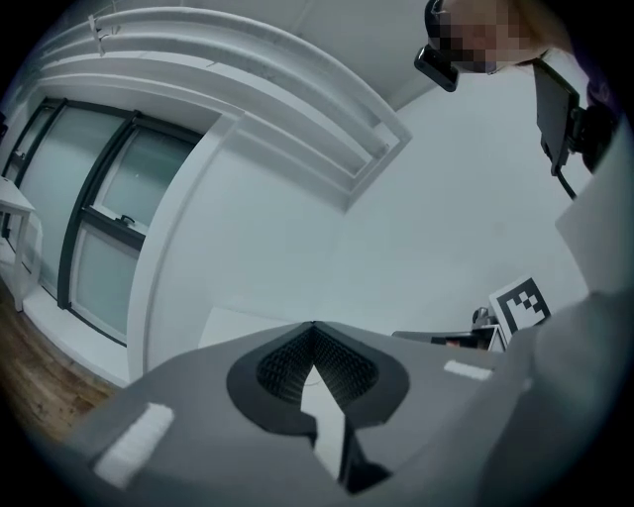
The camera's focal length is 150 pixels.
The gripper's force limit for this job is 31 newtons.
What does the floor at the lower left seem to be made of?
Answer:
It seems to be made of wood or a wood-look material.
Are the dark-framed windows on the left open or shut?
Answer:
The windows appear to be shut.
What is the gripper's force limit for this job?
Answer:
31 newtons
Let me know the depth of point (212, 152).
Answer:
625 millimetres
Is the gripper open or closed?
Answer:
The gripper looks closed, with its dark textured fingers meeting at the tips.
